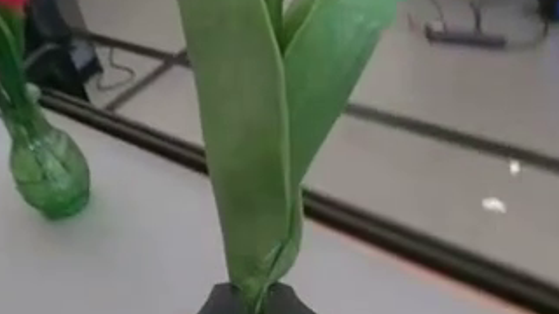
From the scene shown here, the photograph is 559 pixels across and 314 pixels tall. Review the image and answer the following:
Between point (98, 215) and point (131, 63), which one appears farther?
point (131, 63)

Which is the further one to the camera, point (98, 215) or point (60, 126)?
point (60, 126)

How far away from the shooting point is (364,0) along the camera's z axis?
10.2cm

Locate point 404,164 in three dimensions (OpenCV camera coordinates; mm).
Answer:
(367, 28, 1766)

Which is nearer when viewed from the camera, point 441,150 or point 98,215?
point 98,215

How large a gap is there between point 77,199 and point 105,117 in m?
0.146

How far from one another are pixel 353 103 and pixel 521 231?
2.400 ft

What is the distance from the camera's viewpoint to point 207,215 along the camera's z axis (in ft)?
1.748

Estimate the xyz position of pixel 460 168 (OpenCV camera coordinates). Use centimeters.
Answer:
(51.9, 3.8, 173.2)

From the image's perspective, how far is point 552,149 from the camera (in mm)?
1751

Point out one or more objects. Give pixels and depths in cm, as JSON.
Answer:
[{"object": "long green-stemmed black flower", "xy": [257, 100], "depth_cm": 9.7}]

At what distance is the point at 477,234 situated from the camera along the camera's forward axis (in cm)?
153.7

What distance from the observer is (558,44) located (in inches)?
84.33

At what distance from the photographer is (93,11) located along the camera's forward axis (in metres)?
2.899

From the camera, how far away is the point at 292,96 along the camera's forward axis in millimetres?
101

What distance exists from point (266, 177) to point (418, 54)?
221.2 centimetres

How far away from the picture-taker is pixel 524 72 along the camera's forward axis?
2046 millimetres

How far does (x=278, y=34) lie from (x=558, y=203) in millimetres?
1663
